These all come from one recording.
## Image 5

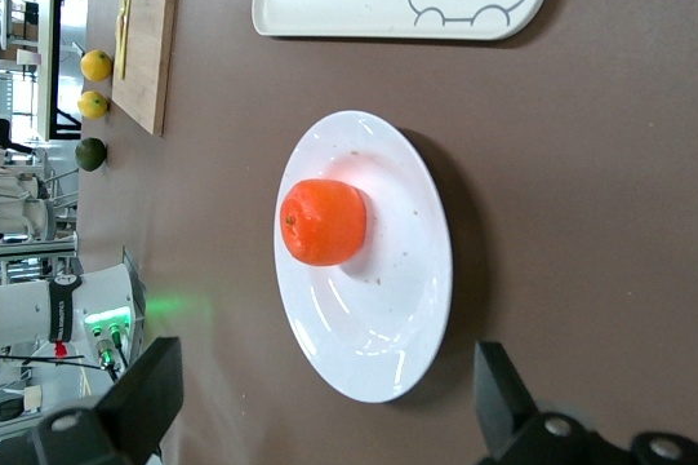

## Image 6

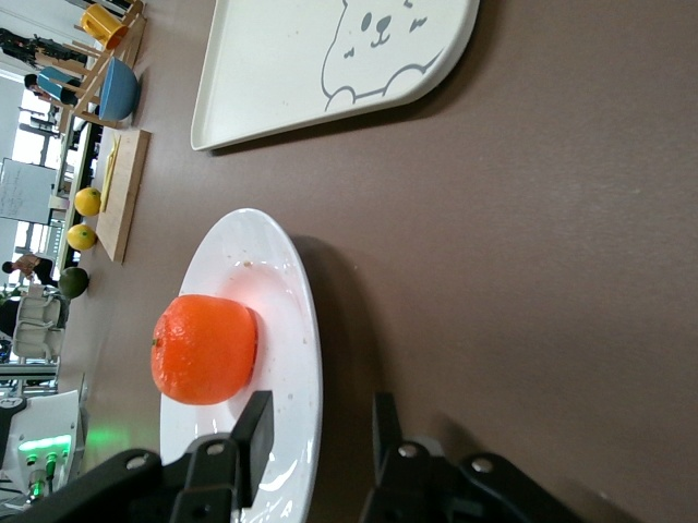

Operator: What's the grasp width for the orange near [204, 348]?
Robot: 66 millimetres
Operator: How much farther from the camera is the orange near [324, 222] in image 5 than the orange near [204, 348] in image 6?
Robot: 134 millimetres
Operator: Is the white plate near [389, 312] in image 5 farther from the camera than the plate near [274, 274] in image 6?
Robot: yep
